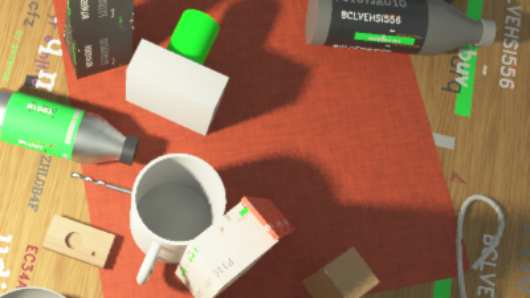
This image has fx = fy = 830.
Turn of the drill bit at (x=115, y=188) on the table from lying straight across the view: 15 degrees
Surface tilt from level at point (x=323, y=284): 90 degrees
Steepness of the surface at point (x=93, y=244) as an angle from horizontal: 1 degree
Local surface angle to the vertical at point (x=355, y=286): 90 degrees
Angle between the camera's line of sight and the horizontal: 71 degrees
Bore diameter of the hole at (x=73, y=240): 0.7 inches
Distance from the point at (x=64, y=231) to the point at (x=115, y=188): 2.8 inches
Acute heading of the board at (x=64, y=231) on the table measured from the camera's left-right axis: 17 degrees
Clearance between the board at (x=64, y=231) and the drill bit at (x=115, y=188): 1.8 inches
